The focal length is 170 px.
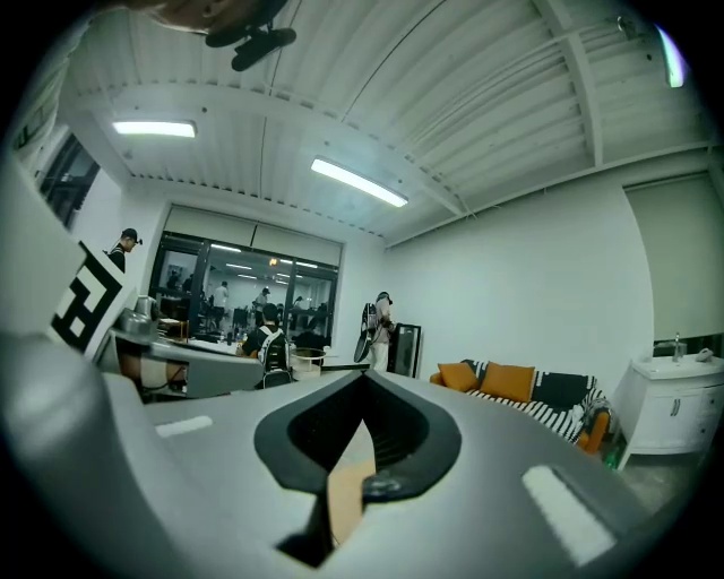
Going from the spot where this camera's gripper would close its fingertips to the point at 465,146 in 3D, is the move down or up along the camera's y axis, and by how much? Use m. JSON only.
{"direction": "up", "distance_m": 1.434}

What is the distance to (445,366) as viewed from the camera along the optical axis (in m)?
1.609

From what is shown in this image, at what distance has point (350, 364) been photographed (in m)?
3.119

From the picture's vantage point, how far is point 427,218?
103.71 inches

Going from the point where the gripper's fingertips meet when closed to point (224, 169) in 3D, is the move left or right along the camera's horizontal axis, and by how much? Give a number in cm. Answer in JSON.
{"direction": "left", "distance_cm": 193.4}

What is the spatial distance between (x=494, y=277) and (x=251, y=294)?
12.024 feet

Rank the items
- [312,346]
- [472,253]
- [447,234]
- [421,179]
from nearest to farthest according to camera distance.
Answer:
1. [421,179]
2. [472,253]
3. [447,234]
4. [312,346]

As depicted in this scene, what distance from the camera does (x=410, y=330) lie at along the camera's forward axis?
8.268ft

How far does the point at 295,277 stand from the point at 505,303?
323.4cm

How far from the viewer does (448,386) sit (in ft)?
4.826

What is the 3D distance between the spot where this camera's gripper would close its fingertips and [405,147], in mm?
2007

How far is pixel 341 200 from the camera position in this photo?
97.09 inches

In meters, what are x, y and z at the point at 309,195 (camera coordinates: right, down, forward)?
(-0.835, -1.416, 2.358)

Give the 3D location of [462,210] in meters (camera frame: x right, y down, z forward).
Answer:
(1.334, -1.047, 2.028)

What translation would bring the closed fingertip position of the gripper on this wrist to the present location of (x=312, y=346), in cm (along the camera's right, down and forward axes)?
(-92.7, 102.2, 284.4)

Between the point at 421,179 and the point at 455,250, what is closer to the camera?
the point at 421,179

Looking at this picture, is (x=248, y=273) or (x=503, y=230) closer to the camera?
(x=503, y=230)

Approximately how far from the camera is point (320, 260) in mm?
3234

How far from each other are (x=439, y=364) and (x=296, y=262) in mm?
2811

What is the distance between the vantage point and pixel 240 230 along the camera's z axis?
256.1 cm

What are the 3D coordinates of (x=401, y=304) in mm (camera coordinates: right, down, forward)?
(677, 314, 3078)

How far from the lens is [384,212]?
266.4cm

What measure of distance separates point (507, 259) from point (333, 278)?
9.417 feet

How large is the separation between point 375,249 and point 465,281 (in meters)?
1.961

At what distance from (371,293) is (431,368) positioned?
1.776 meters

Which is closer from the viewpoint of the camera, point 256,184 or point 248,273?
point 256,184

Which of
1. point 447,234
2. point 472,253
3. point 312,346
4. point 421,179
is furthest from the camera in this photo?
point 312,346
